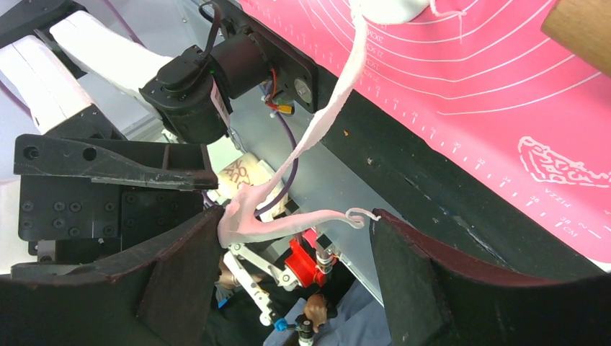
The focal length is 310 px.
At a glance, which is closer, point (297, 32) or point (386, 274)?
point (386, 274)

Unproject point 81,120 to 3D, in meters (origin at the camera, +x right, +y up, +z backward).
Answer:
(-0.211, 0.050, -0.294)

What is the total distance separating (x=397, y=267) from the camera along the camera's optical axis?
0.105 metres

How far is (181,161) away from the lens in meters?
0.201

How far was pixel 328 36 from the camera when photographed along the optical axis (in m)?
0.268

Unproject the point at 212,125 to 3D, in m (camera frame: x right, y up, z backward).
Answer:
(-0.097, 0.051, -0.338)

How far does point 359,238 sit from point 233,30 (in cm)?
38.8

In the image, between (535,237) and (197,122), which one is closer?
(535,237)

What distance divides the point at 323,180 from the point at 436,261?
1.417ft

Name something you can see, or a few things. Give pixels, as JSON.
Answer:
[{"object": "thin dough strand", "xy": [324, 122]}]

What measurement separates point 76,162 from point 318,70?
0.225m

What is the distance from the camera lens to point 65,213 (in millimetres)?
185

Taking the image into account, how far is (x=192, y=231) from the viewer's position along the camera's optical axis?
0.343 ft

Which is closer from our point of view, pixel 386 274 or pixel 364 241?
pixel 386 274

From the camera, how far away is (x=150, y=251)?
0.283 ft

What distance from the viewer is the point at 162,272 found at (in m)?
0.080

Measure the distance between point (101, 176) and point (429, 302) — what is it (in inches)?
6.59

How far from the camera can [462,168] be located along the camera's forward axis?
0.774 feet
